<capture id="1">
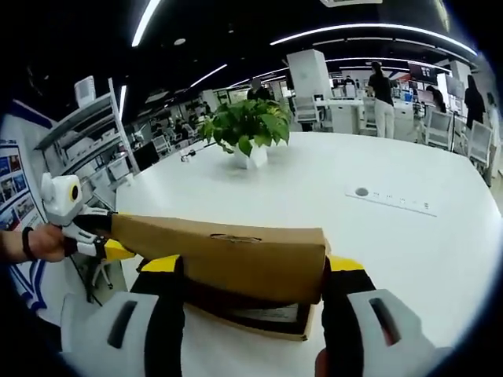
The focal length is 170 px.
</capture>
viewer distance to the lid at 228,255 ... 9.6 centimeters
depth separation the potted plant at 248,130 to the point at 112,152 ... 259.2 centimeters
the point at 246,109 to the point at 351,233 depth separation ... 24.3 centimeters
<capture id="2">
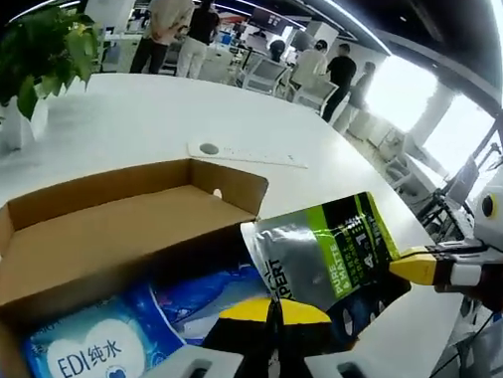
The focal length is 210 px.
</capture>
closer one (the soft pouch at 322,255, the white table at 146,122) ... the soft pouch
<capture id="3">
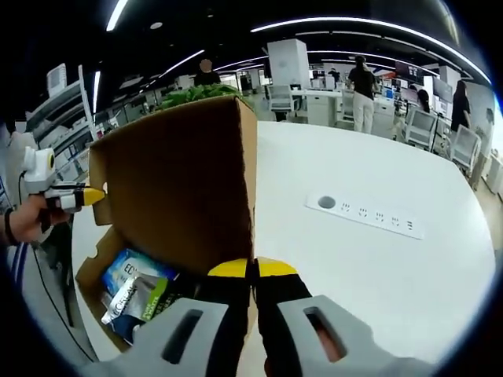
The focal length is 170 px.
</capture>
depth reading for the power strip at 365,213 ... 29.2 centimeters
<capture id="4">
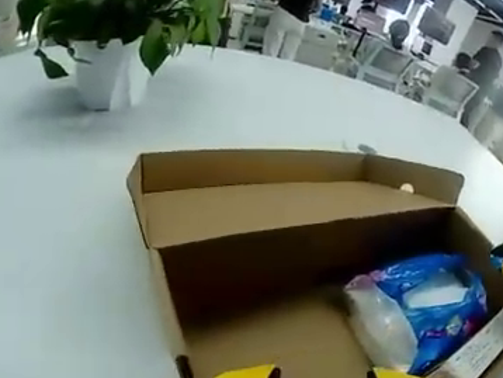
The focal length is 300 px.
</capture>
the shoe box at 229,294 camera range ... 21.1 centimeters
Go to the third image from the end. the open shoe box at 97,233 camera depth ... 15.7 centimeters
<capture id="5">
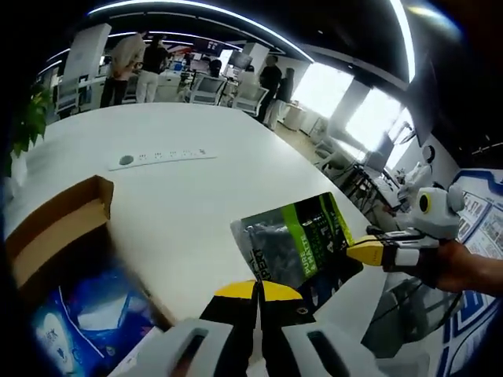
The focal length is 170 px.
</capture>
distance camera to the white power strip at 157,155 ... 34.5 centimeters
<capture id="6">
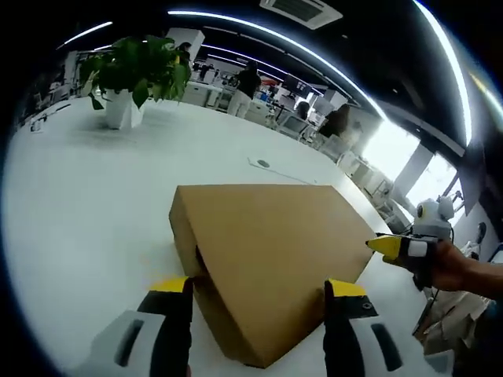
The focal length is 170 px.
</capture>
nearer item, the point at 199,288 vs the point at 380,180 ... the point at 199,288
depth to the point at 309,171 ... 63.5 centimeters
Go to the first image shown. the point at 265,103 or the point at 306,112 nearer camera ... the point at 265,103
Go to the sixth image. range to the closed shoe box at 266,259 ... 11.5 centimeters
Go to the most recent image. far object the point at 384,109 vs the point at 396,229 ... the point at 384,109
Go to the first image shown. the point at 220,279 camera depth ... 9.5 centimeters
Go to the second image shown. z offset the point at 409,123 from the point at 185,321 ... 310.4 centimeters
